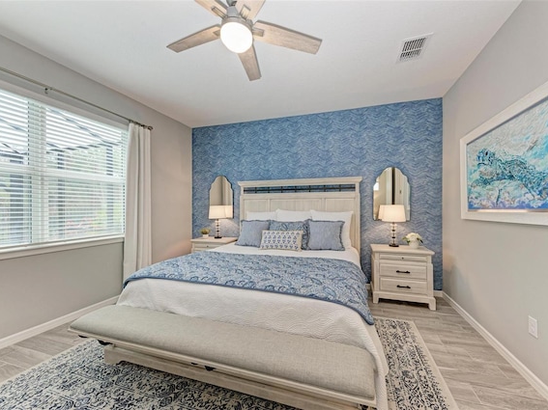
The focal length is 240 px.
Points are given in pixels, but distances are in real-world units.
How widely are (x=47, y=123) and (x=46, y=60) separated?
0.62 meters

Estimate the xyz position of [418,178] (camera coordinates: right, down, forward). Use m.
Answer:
(2.06, -0.37, 3.23)

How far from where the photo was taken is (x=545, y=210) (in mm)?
1395

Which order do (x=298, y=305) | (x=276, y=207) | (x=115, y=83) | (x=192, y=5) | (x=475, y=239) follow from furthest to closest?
(x=276, y=207) > (x=115, y=83) > (x=475, y=239) > (x=192, y=5) > (x=298, y=305)

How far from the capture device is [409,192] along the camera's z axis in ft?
10.6

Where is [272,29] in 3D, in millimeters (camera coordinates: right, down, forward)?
(-5, -1173, 1575)

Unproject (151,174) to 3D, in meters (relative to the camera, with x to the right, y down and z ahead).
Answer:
(-1.82, -0.46, 3.66)

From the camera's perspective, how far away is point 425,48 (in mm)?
2135

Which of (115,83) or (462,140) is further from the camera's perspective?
(115,83)

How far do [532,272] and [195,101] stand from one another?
3.95 meters

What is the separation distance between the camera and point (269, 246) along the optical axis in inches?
118

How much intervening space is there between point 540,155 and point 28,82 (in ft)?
14.0

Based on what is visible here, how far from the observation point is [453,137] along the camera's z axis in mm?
2767

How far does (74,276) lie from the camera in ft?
9.03

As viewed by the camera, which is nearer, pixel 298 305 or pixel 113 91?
pixel 298 305

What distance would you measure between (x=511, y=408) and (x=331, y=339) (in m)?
1.16

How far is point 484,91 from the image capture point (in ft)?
6.95

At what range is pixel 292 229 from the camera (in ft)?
10.3

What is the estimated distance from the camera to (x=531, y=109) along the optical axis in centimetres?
152

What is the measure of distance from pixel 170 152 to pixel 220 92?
60.1 inches

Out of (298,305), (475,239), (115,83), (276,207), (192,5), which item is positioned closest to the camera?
(298,305)

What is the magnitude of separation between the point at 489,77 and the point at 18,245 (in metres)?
4.63

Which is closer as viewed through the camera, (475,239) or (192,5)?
(192,5)
